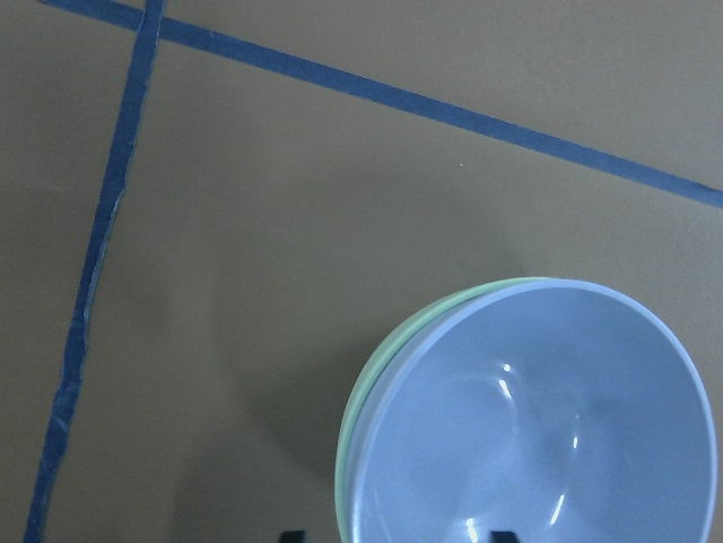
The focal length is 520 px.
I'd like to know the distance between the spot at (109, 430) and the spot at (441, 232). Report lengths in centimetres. 17.9 centimetres
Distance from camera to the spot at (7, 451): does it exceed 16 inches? no
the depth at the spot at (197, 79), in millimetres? 233 millimetres
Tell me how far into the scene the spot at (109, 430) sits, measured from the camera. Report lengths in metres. 0.233 metres
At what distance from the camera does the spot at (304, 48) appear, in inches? 9.5 inches
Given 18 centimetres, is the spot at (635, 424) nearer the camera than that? no
